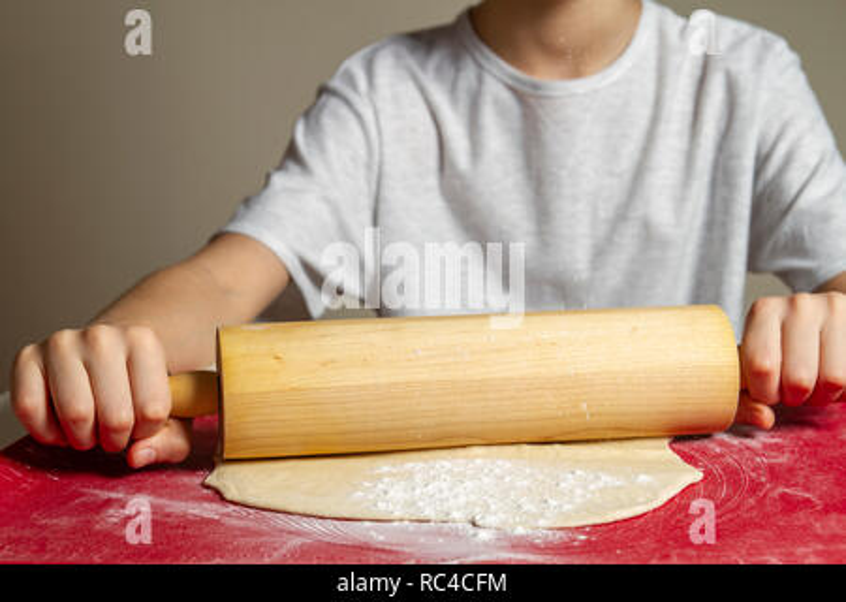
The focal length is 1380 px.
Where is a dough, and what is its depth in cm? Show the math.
Location: (469, 484)
Edges: (205, 484), (698, 476)
Size in pixels = sqrt((698 - 205)^2 + (484 - 476)^2) = 493 px
Physical size ≈ 26.5 cm
Depth = focal length * physical size / size in pixels = 1380 * 26.5 / 493 = 74.2 cm
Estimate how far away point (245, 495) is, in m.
0.731
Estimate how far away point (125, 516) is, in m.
0.710
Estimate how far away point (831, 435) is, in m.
0.812
